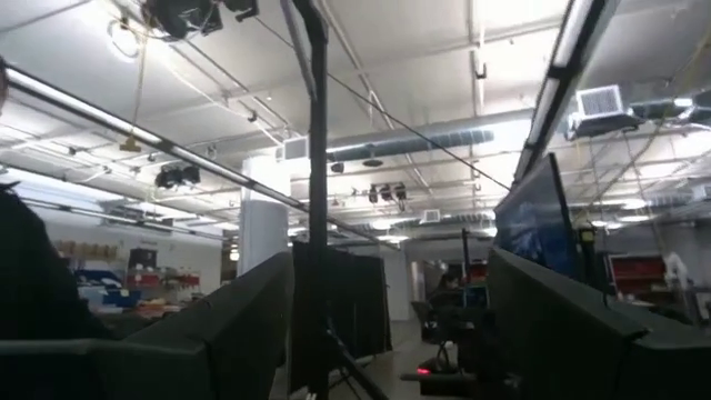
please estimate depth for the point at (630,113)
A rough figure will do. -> 3.02 metres
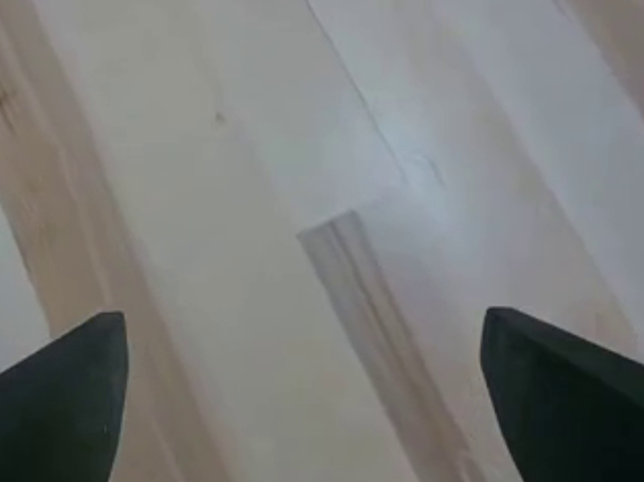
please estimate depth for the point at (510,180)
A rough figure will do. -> 0.24 metres
